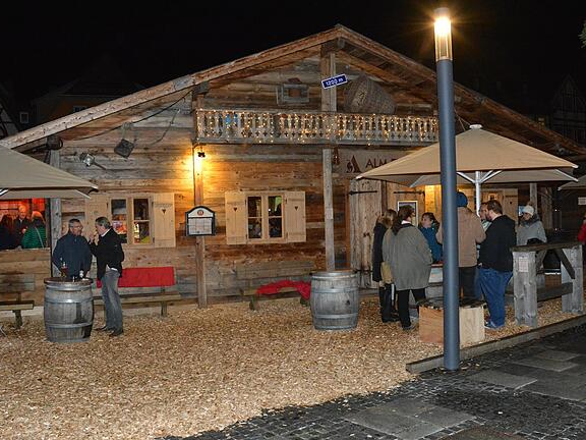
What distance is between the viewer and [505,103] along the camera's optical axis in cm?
3871

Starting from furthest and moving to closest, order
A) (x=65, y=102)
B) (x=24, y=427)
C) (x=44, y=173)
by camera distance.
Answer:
(x=65, y=102) > (x=44, y=173) > (x=24, y=427)

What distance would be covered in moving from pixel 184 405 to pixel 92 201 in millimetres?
7259

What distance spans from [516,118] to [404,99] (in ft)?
9.04

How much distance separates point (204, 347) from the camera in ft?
27.6

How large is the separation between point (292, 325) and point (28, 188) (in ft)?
14.5

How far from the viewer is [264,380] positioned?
21.4 ft

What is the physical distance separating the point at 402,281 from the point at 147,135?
6.24 m

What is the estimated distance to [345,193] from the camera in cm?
1398

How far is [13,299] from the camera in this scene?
34.8ft

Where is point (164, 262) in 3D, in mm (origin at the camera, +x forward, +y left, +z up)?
(12522, 2585, -848)

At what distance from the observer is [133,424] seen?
5.20 metres

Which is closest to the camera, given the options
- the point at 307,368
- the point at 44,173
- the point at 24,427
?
the point at 24,427

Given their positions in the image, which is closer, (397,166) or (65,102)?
(397,166)

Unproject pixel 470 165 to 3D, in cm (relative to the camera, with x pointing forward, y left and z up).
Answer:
(820, -232, 71)

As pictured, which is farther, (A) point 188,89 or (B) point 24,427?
(A) point 188,89

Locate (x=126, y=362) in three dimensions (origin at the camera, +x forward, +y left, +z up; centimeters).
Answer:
(761, 203, -173)

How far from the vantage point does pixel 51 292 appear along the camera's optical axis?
8.54 meters

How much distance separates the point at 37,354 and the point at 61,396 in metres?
2.22

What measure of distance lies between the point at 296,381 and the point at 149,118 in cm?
757

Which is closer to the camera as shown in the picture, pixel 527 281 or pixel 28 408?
pixel 28 408

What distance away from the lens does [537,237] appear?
10.4 meters

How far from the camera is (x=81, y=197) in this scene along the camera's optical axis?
396 inches
